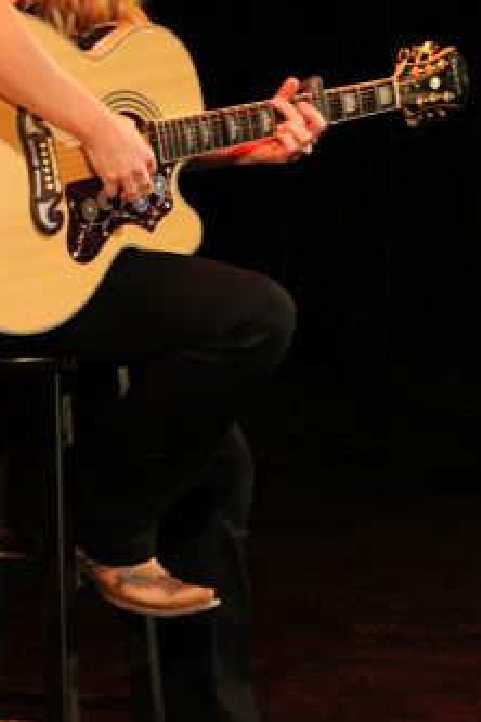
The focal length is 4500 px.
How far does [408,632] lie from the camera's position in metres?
10.7

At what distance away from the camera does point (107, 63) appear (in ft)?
24.8

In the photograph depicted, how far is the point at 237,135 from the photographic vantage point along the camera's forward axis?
307 inches

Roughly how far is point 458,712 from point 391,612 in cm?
168

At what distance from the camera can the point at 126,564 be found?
7552mm

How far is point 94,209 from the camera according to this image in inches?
292

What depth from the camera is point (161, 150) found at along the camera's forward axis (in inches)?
300

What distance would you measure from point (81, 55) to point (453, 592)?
4.24m

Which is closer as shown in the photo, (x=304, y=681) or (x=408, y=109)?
(x=408, y=109)

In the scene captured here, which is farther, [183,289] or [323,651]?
[323,651]

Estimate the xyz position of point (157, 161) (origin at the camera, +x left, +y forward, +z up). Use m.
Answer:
(0.14, 7.61, 0.34)

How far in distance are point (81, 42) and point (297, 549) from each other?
5.06m

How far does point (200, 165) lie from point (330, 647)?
8.56 ft

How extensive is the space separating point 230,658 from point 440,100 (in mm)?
1118

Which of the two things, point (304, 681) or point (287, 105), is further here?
point (304, 681)

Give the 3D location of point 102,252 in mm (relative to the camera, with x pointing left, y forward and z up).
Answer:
(227, 7419, 179)

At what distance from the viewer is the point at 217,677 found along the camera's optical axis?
26.3 feet

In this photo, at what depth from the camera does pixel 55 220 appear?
729 cm

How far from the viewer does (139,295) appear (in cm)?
745

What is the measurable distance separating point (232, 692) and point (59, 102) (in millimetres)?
1359

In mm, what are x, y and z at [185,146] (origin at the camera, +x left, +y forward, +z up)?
(94, 7679, 366)
